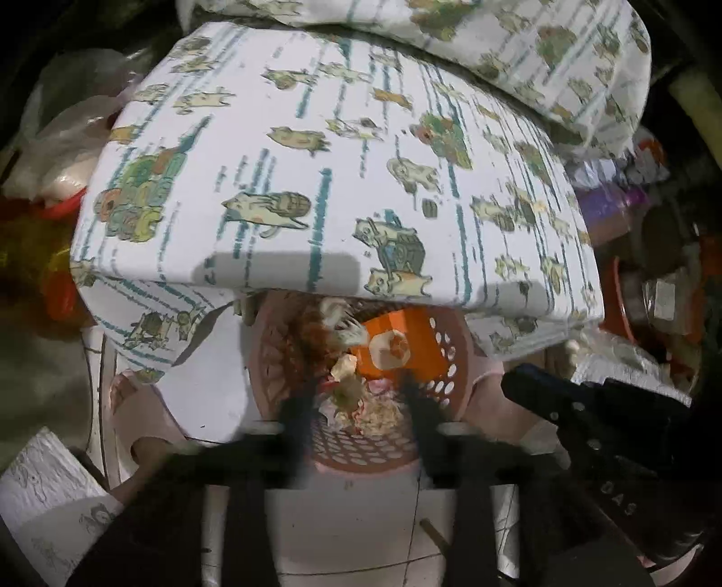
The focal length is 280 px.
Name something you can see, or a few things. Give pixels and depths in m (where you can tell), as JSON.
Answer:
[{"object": "pink perforated trash basket", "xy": [451, 357], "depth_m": 0.326}, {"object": "pink slide sandal", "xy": [145, 416], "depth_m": 0.312}, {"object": "orange box", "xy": [397, 348], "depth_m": 0.329}, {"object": "cat-print pillow", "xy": [519, 45]}, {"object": "cat-print mattress", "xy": [316, 158], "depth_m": 0.173}]

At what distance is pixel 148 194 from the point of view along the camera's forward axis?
13.0cm

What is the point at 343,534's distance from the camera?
40.5 cm

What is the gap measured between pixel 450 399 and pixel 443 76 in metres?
0.427

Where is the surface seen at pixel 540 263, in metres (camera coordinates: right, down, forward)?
(0.173, -0.038, 0.224)

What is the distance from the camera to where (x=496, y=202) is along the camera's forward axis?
0.729 ft

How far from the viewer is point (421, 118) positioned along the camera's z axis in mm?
223

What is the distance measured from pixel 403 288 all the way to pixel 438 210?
2.90 inches

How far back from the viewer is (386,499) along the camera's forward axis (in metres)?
0.448

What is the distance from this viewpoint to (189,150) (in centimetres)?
14.5

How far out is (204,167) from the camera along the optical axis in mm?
146

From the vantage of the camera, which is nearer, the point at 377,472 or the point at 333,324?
the point at 377,472

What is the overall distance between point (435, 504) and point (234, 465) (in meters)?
0.597

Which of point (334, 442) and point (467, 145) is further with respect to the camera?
point (334, 442)

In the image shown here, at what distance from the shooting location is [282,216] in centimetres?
15.5

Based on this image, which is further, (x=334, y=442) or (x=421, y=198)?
(x=334, y=442)

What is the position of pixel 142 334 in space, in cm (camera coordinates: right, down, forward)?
(-21.3, 3.0, 20.9)

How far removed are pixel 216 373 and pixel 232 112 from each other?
1.294 ft
